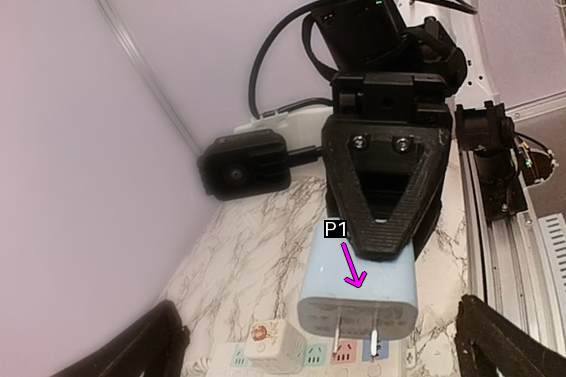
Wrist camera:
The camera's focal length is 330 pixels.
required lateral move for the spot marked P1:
right
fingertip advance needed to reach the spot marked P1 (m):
0.012
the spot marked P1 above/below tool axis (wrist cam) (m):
0.004 up
